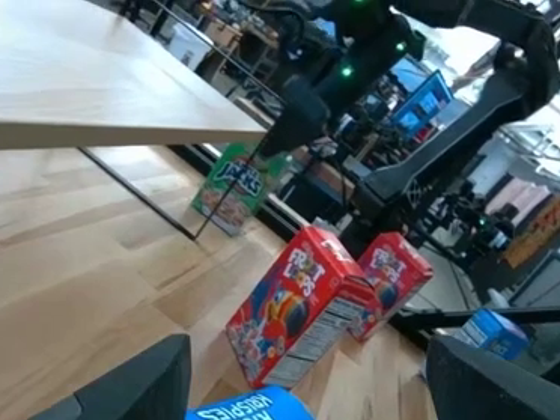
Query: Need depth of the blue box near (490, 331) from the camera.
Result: 60.1 cm
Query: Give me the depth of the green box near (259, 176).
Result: 59.3 cm
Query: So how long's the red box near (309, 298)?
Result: 12.8 cm
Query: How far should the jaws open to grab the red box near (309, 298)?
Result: 8.0 cm
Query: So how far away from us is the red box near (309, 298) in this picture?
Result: 37.4 cm
